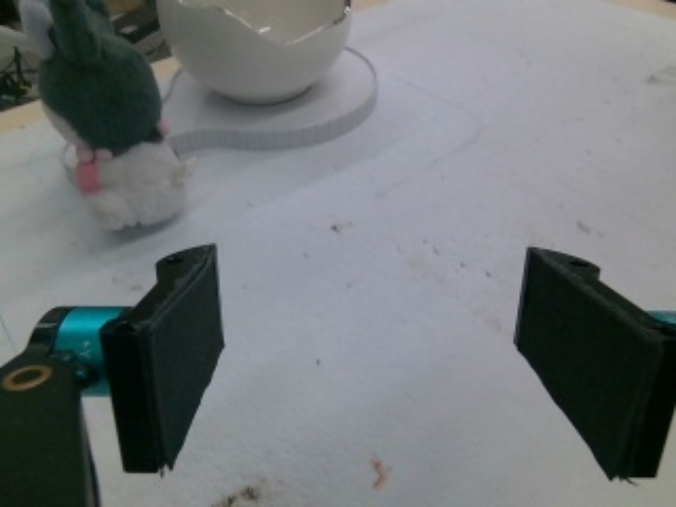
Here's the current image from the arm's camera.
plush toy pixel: (113, 127)
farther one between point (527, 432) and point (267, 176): point (267, 176)
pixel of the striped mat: no striped mat visible
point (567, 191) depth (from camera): 29.6 centimetres
